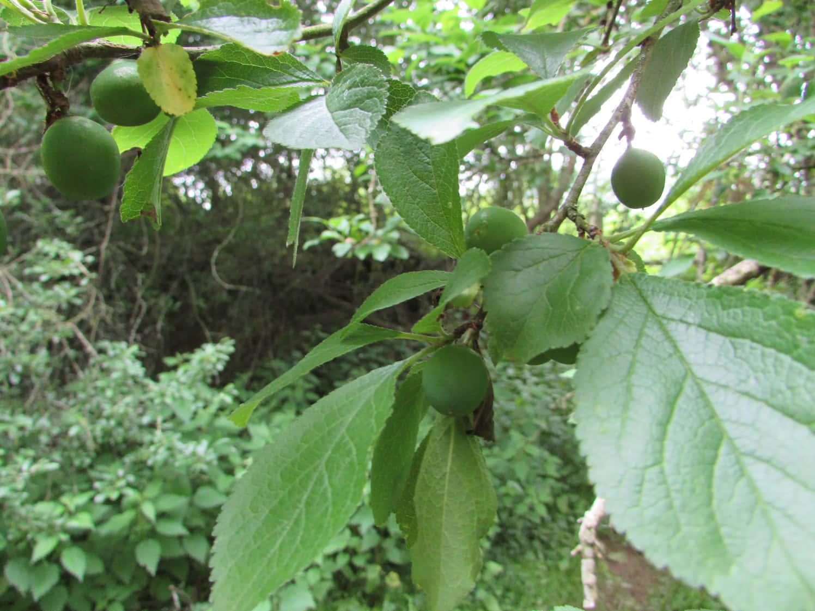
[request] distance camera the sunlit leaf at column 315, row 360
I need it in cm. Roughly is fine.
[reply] approximately 18 cm
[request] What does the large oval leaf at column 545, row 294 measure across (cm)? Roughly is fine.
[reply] approximately 4 cm
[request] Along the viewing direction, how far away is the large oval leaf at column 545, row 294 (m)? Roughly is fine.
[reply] approximately 0.16 m
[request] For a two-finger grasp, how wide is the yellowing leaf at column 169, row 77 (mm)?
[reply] approximately 13 mm
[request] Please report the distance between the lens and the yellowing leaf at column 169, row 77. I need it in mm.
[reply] approximately 171 mm
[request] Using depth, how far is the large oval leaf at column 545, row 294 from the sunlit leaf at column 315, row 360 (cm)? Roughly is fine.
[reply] approximately 7 cm
